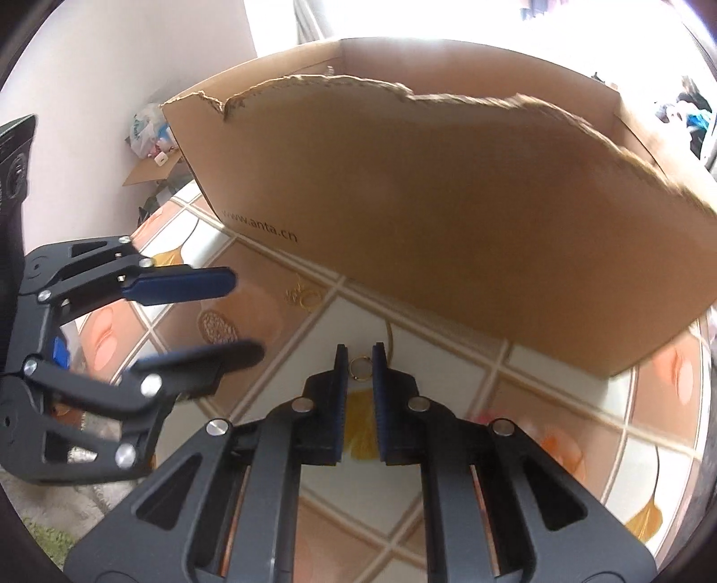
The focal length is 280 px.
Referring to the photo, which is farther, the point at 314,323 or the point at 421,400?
the point at 314,323

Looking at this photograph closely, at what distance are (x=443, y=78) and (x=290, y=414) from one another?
0.950 ft

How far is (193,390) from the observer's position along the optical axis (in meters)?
0.08

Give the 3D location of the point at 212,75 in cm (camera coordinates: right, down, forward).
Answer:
(-57.0, -81.1, 70.8)

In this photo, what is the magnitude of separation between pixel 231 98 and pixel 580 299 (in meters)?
0.15

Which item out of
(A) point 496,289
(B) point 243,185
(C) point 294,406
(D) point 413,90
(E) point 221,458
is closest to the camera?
(E) point 221,458

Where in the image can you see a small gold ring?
(360, 369)

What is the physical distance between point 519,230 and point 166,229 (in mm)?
274

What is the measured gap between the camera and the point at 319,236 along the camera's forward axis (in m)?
0.13

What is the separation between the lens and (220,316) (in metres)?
0.15

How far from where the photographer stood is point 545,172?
54 mm

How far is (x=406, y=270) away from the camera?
0.12 meters

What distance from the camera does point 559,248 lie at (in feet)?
0.22

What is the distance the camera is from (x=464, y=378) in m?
0.12

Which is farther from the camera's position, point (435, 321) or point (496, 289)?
point (435, 321)

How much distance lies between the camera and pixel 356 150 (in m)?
0.08

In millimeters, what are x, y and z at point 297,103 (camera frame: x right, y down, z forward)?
(-20, -59, 73)

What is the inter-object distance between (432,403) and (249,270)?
13.8 cm
